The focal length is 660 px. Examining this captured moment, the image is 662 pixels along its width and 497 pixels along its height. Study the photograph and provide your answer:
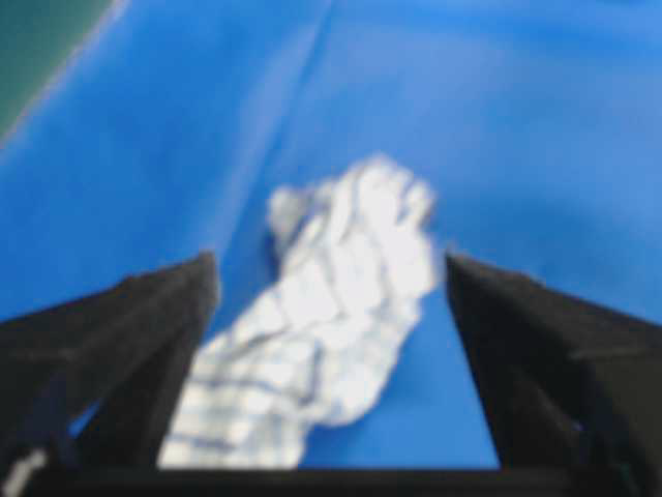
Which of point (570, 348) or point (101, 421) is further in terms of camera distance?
point (101, 421)

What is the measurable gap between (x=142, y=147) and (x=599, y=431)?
399mm

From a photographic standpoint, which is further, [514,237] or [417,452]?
[514,237]

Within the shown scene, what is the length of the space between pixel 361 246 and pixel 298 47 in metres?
0.237

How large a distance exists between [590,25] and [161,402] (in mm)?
507

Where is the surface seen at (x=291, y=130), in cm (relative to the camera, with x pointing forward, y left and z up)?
(45.2, 1.9, 7.7)

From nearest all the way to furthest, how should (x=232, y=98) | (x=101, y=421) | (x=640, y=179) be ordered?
1. (x=101, y=421)
2. (x=640, y=179)
3. (x=232, y=98)

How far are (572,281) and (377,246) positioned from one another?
0.121 metres

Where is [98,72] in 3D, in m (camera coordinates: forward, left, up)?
(0.494, 0.166, 0.128)

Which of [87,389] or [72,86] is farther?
[72,86]

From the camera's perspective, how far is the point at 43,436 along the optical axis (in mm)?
89

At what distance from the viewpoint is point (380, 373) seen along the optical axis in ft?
1.057

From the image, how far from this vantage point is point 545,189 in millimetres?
414

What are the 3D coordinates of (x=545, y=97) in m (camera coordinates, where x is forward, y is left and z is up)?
(0.468, -0.161, 0.104)

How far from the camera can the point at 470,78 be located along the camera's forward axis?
1.586 feet

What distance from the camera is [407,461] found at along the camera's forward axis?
30.9 cm

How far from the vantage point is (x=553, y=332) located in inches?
4.03

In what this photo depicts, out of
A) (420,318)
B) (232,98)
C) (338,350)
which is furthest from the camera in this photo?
(232,98)

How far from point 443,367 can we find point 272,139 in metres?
0.197

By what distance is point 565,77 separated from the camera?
1.582 feet

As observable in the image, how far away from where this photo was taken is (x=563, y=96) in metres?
0.469

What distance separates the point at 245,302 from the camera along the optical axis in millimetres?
362

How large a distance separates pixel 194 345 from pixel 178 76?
38.2 centimetres
